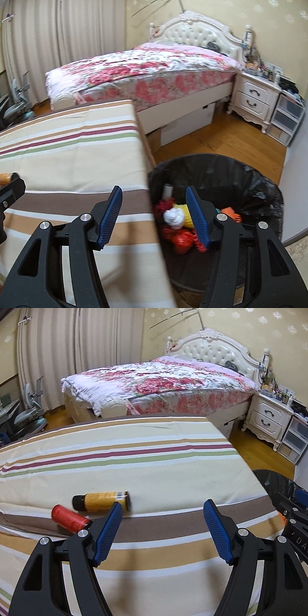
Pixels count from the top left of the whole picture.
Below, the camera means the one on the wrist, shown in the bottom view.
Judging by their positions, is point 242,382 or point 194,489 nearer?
point 194,489

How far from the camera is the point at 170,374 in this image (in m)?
0.87

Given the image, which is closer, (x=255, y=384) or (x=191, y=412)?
(x=191, y=412)

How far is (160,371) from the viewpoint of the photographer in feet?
3.12

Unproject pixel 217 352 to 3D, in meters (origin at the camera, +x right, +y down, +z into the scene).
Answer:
(0.912, -1.673, 1.571)

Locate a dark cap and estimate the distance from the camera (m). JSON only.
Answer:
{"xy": [78, 503], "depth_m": 0.150}

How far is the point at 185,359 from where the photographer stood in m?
1.85

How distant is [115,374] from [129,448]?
912mm

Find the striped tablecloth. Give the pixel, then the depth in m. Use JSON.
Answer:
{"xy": [136, 459], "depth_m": 0.232}

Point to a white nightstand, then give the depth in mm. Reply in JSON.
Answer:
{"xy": [268, 419], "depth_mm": 1224}

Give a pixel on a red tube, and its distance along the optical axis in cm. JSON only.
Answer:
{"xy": [69, 518], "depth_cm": 13.0}

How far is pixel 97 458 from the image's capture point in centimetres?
23.6

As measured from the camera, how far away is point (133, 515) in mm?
160

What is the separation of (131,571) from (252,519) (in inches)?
6.17

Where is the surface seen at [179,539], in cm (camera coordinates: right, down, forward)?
(2.5, 8.2, 13.7)

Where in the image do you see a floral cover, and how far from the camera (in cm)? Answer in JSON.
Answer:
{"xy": [160, 381], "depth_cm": 64.1}

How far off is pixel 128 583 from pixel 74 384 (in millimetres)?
1114

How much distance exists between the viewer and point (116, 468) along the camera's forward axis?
0.22 m

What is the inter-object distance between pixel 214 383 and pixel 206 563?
1030 mm

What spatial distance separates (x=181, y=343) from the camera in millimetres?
1955

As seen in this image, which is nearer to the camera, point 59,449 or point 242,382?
point 59,449

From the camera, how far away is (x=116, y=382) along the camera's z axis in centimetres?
59.2
